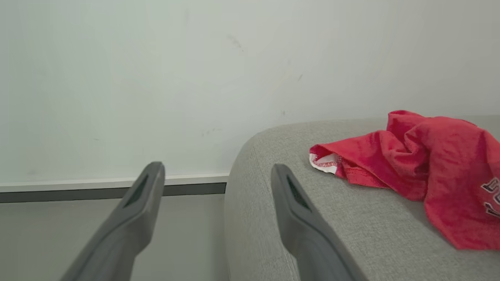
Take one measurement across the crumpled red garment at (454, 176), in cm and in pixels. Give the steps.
Physical size ≈ 9.1 cm
Endpoints: (436, 228), (473, 124)
Apparent size = √((473 − 436)² + (228 − 124)²) = 110 px
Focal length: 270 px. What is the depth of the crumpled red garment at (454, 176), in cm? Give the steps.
Depth = focal length × physical size ÷ apparent size = 270 × 9.1 ÷ 110 = 22.3 cm
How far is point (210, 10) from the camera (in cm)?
55.9
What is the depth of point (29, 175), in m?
0.742
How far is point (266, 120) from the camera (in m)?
0.700
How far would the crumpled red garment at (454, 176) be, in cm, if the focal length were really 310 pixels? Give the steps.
Depth = focal length × physical size ÷ apparent size = 310 × 9.1 ÷ 110 = 25.6 cm
